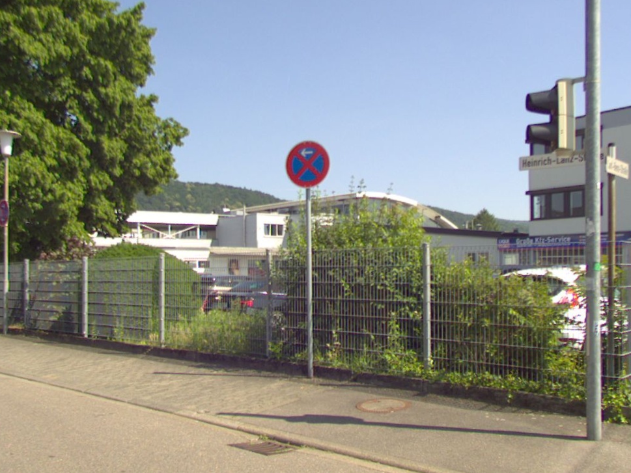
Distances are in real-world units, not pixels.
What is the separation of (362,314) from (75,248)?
8618 mm

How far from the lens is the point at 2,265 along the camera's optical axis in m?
16.3

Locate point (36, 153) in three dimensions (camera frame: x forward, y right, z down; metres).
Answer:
(16.29, -7.14, -2.05)

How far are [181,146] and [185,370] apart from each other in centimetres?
1232

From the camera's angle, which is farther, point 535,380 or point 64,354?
point 64,354

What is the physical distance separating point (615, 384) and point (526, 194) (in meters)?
40.5

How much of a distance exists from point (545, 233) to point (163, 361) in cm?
3840

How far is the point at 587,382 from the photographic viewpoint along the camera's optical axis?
7.19 metres

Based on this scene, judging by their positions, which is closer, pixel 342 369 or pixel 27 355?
pixel 342 369

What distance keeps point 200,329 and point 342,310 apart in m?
2.69

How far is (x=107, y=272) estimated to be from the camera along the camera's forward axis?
40.0ft

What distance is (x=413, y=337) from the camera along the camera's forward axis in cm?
822

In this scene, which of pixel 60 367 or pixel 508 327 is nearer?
pixel 508 327

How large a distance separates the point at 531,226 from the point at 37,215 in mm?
35840

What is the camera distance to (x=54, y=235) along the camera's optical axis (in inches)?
646

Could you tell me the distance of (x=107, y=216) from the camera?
1879cm

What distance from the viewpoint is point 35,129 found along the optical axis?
15666mm

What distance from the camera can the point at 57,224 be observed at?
1613 cm

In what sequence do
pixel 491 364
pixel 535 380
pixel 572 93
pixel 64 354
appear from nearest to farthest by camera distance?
1. pixel 572 93
2. pixel 491 364
3. pixel 535 380
4. pixel 64 354

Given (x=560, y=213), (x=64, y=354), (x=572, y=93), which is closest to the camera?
(x=572, y=93)

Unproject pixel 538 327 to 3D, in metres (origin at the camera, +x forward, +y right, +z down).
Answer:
(6.60, 2.21, 0.89)

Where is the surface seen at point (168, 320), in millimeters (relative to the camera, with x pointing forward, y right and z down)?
(10339, -2385, 1323)

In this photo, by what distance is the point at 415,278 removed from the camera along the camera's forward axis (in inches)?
322
